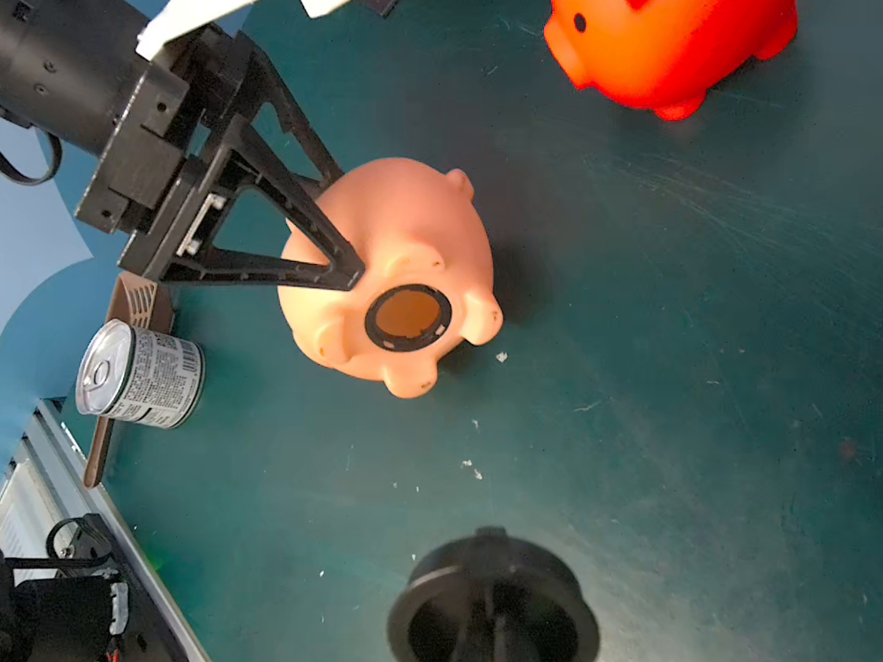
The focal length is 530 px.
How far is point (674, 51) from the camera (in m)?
0.24
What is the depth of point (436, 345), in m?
0.28
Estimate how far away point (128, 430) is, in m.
0.50
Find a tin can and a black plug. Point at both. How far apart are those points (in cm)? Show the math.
Tin can: at (138, 375), depth ≈ 41.9 cm
Black plug: at (430, 635), depth ≈ 10.0 cm
Difference in the image plane ≈ 26.2 cm
Depth difference = 41.9 - 10.0 = 31.9 cm
Total distance = √(difference in the image plane² + depth difference²) = √(26.2² + 31.9²) = 41.3 cm
